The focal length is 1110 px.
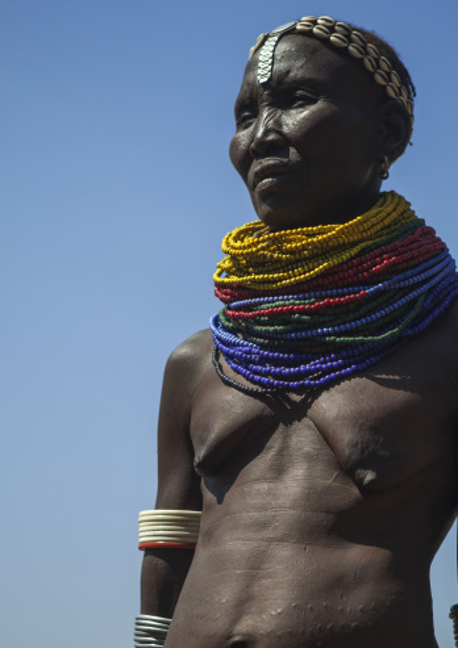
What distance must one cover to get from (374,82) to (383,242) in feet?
2.19

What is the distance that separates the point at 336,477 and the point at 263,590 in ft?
1.34

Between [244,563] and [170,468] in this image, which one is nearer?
[244,563]

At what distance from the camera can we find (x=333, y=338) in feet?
11.8

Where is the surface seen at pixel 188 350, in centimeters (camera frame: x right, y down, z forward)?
(-15, 10, 422)

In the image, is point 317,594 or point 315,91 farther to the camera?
point 315,91

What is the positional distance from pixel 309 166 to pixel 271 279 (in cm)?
43

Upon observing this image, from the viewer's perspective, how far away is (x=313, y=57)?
157 inches

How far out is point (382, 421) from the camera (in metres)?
3.38

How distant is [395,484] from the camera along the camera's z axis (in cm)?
333

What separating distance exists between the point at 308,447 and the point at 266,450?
16cm

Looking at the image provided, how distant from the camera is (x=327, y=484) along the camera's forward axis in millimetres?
3371

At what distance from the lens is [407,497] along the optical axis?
11.1 feet

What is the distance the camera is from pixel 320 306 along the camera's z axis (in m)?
3.62

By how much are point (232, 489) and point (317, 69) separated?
151 centimetres

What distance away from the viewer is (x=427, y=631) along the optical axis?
327 cm

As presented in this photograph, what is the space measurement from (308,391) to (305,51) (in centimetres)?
125

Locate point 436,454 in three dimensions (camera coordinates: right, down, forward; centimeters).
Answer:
(65, 41, 343)

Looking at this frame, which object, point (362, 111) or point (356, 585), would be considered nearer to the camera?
point (356, 585)

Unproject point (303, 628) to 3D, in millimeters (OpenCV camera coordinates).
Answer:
(211, 870, 3131)

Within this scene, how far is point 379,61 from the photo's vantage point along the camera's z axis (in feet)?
13.4
